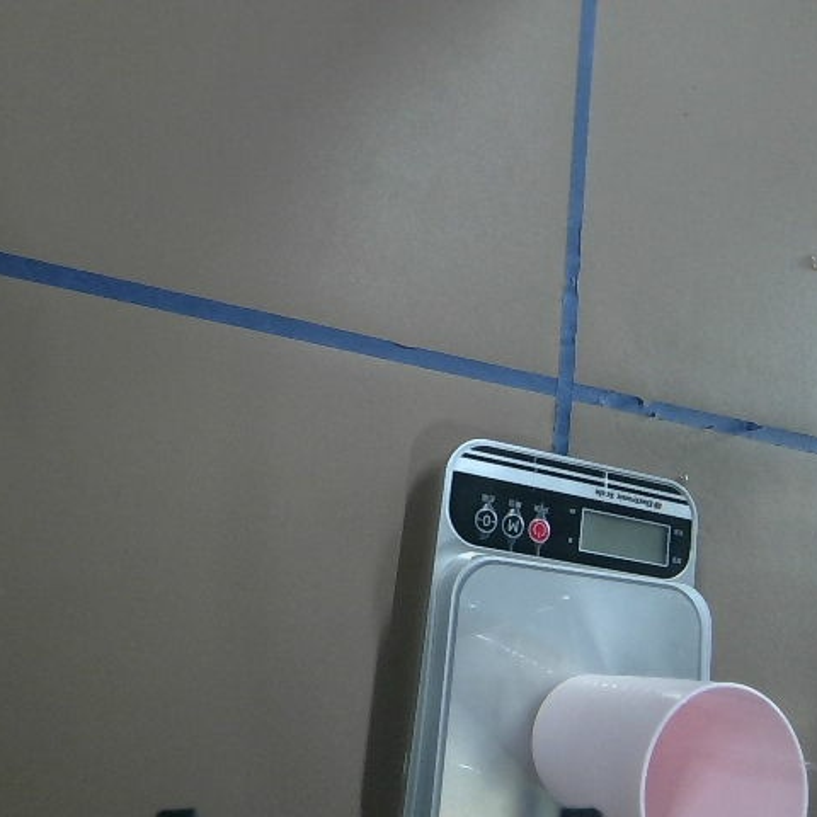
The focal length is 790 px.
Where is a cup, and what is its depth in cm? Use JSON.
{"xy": [625, 744], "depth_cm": 28.7}
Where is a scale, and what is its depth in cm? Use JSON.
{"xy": [565, 569], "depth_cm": 37.3}
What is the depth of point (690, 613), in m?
0.391
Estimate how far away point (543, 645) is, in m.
0.363
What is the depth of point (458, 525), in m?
0.373
